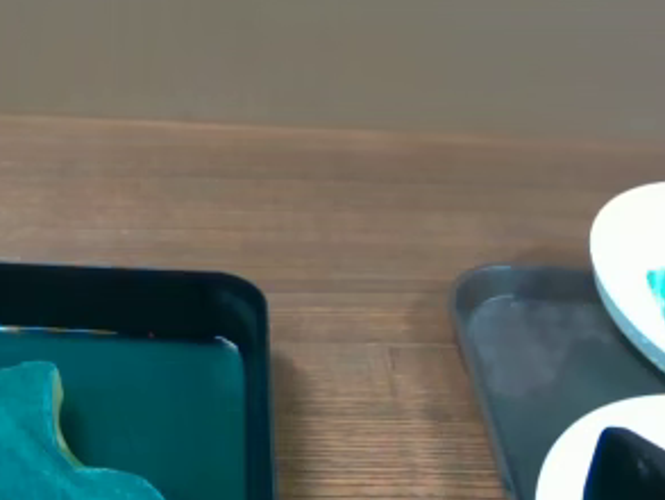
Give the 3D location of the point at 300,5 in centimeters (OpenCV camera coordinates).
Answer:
(-2.5, -18.8, 56.0)

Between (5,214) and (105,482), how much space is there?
0.261 metres

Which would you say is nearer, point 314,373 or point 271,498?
point 271,498

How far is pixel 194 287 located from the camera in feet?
1.162

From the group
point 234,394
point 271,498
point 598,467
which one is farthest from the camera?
point 234,394

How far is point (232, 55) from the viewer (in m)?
0.576

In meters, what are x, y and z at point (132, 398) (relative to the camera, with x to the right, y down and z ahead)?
(-0.092, 0.068, 0.332)

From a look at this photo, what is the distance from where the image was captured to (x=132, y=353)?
35.6 centimetres

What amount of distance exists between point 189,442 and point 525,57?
0.430 m

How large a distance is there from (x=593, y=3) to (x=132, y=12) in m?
0.354

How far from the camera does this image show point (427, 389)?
1.216 feet

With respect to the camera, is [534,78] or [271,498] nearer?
[271,498]

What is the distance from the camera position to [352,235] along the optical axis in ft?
1.590

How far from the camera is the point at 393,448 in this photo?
1.098 ft

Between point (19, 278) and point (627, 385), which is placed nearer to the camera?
point (19, 278)

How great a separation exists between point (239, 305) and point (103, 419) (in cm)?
8.2

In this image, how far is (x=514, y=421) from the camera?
357 mm

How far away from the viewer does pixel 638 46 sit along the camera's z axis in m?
0.610

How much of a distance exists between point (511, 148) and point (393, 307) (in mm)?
257

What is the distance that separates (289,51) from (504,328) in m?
0.287

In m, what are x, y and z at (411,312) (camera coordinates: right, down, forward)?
(0.042, 0.034, 0.421)

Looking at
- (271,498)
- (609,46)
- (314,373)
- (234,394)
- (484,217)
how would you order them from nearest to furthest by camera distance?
(271,498) → (234,394) → (314,373) → (484,217) → (609,46)

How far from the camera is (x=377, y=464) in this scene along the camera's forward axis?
32.6 cm
